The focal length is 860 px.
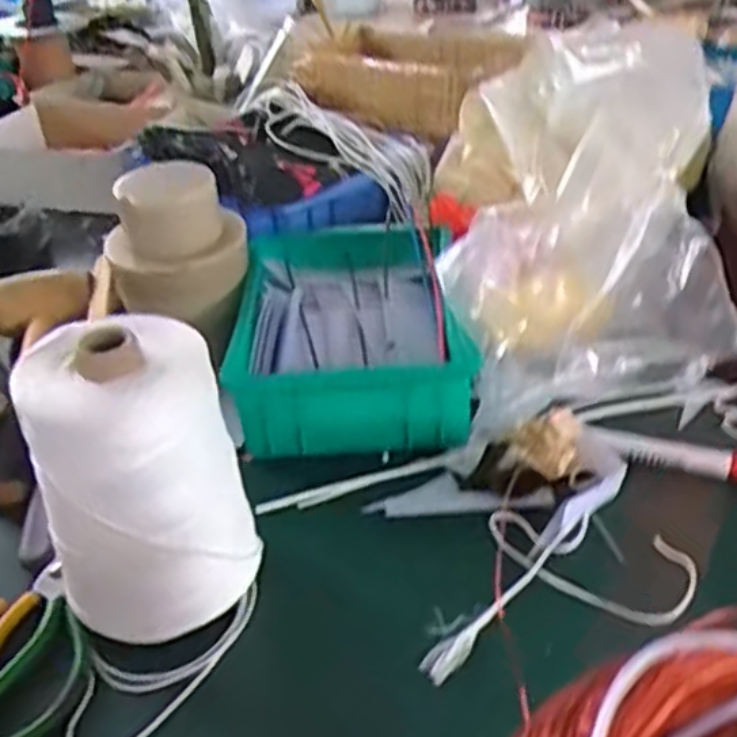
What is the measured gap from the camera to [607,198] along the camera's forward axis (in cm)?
73.4

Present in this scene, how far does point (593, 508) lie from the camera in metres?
0.554

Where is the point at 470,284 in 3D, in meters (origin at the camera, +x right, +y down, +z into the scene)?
(0.073, -0.060, 0.621)

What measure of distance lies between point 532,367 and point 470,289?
11.5cm

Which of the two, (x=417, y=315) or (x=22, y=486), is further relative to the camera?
(x=417, y=315)

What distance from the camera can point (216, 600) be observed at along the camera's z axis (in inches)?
19.51

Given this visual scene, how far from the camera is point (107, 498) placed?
16.71 inches

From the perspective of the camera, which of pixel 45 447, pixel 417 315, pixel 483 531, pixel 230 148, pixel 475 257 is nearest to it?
pixel 45 447

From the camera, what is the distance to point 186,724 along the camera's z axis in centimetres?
45.8

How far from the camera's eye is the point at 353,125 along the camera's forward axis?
944 millimetres

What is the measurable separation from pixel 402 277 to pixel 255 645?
0.352 meters

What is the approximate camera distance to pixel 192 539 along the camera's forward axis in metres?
0.466

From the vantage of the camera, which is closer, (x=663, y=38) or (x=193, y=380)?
(x=193, y=380)

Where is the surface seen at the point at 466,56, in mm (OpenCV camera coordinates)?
(119, -381, 1062)

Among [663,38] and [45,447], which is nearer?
[45,447]

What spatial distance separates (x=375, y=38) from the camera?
112.2 centimetres

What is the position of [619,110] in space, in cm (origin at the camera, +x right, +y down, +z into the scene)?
(21.1, -21.7, 73.3)

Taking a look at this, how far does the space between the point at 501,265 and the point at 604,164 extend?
0.166 m

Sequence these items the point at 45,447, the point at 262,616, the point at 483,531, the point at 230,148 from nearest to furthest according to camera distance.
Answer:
the point at 45,447, the point at 262,616, the point at 483,531, the point at 230,148

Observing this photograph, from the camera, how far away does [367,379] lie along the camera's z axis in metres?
0.609

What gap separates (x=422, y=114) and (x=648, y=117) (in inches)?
11.94

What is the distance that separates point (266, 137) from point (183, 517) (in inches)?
19.76

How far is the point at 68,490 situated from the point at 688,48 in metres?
0.612
